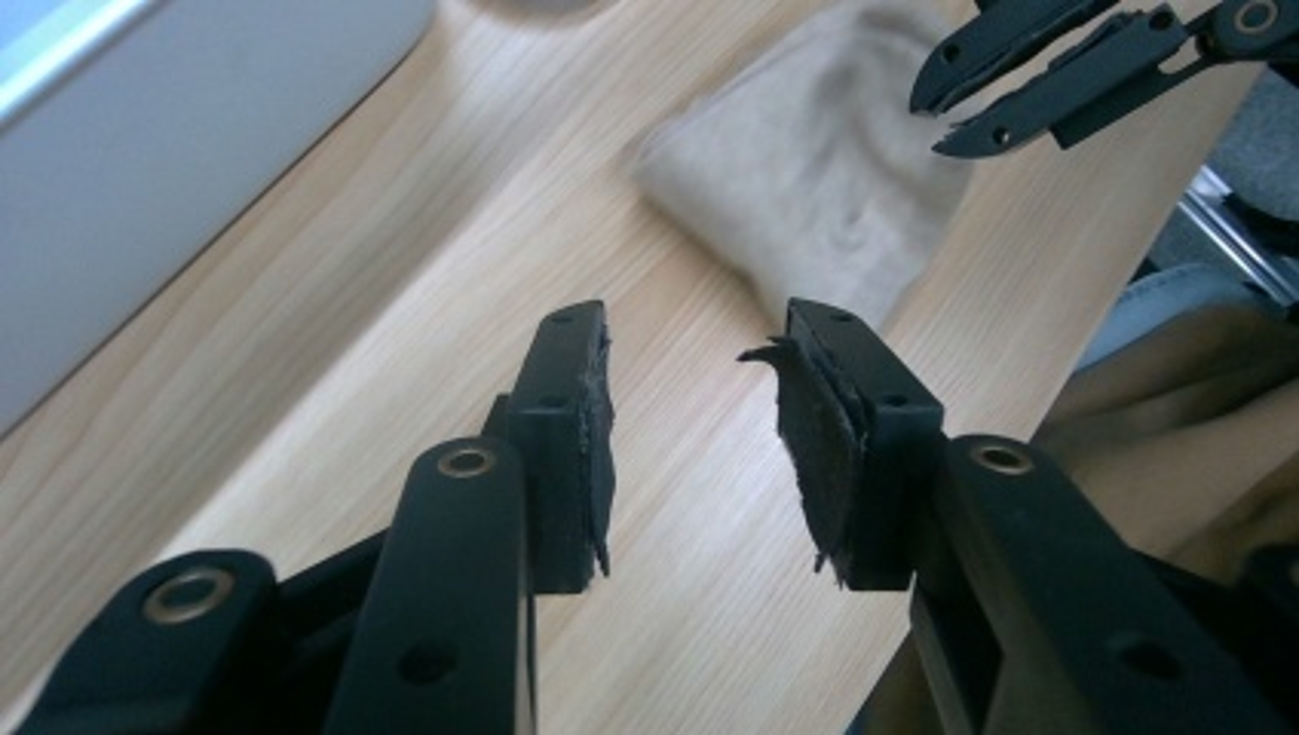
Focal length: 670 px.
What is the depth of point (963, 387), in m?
0.213
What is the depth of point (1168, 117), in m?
0.250
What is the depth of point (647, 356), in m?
0.194
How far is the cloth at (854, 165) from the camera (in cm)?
21.8
